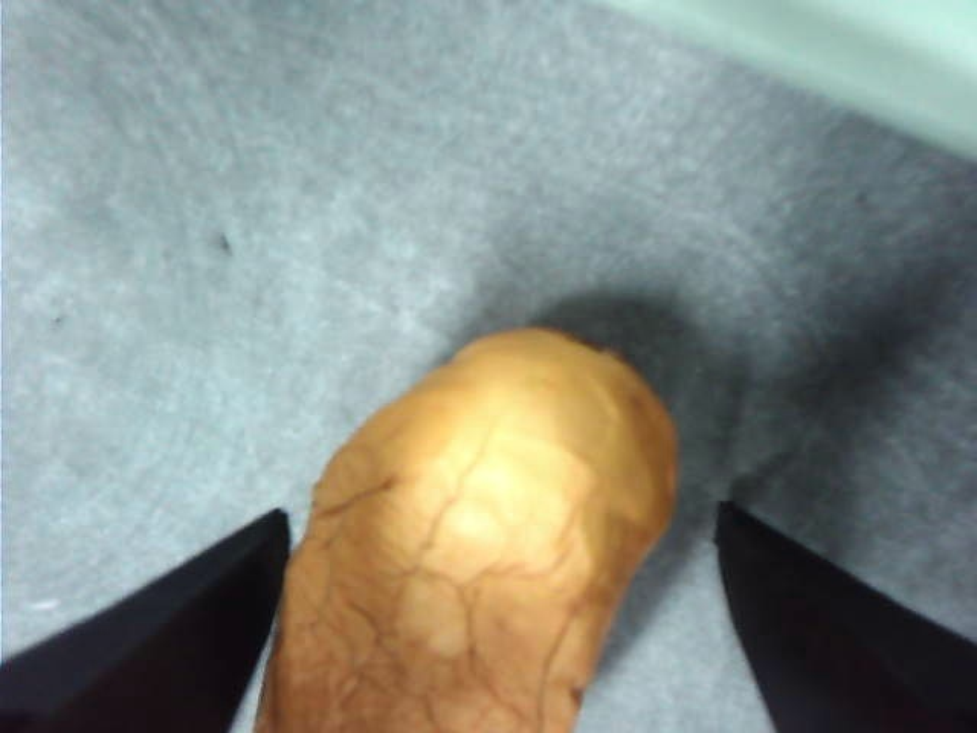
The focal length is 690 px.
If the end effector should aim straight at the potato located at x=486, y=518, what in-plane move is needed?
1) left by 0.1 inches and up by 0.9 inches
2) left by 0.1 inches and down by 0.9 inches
1) left by 0.1 inches and up by 0.9 inches
